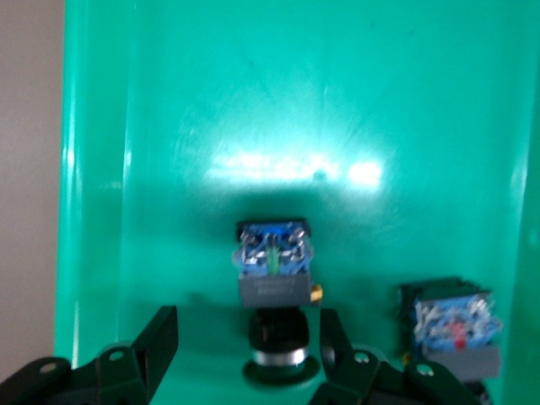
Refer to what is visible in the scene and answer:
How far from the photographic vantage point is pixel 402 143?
0.556ft

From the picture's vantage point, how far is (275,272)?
0.15 metres

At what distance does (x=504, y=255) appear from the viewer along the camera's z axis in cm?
16.9

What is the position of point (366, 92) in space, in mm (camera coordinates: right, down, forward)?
(49, -58, 169)

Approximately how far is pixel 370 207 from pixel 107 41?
15.9cm

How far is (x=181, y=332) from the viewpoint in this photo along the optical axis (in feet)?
0.59

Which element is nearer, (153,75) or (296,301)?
(296,301)

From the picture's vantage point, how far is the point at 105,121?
0.17 m

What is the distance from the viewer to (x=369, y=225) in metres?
0.17

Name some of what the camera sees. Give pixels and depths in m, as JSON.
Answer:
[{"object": "green-capped button", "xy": [274, 278], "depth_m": 0.147}, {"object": "green tray", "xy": [253, 102], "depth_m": 0.172}]

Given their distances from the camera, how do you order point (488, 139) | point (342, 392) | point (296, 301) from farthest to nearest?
point (488, 139)
point (296, 301)
point (342, 392)

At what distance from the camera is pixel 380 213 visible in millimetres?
171

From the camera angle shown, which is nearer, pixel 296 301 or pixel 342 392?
pixel 342 392

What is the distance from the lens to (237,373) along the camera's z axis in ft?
0.59

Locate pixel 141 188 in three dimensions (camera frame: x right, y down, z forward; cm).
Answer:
(-7.1, -0.8, 17.7)

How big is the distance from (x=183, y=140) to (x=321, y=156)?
74 millimetres

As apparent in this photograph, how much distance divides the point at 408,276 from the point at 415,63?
0.363 feet

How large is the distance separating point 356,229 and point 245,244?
2.37 inches
